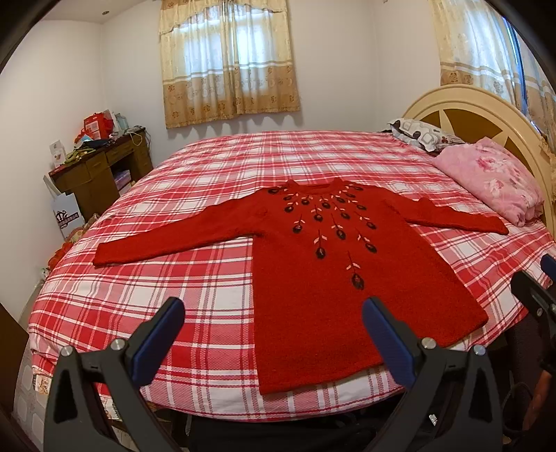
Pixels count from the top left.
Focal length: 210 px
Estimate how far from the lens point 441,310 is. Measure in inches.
The camera is 9.0 inches from point 441,310.

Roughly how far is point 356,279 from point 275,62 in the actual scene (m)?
I'd say 2.242 meters.

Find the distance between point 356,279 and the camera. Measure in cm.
Point 356,279 sits about 30.8 centimeters away.

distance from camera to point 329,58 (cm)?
It's 157.8 centimeters away.

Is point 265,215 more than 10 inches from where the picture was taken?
Yes

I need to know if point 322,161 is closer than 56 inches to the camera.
Yes

